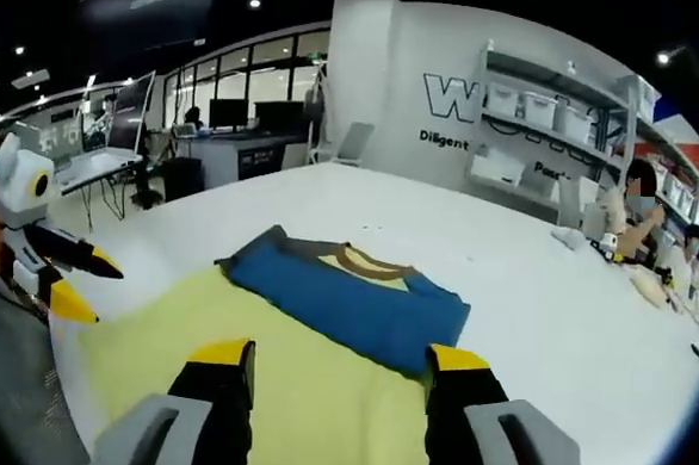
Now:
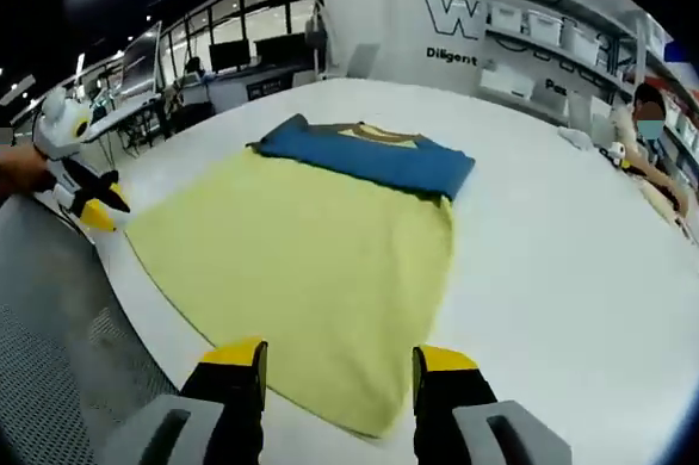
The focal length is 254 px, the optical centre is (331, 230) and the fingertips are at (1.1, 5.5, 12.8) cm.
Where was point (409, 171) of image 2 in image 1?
[395, 335]
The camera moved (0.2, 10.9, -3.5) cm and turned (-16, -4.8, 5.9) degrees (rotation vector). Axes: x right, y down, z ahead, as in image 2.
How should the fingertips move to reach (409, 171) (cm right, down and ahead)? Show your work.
Same point in image 1: (395, 335)
Lens distortion: too large to triangulate
Depth by eye ≈ 30.9 cm
Right of the camera ≈ 10.0 cm
Down from the camera ≈ -7.7 cm
From the fingertips = (right, down, depth) − fingertips = (10.0, -7.7, 30.9) − (1.1, 5.5, 12.8) = (8.9, -13.2, 18.1) cm
Between the fingers? no
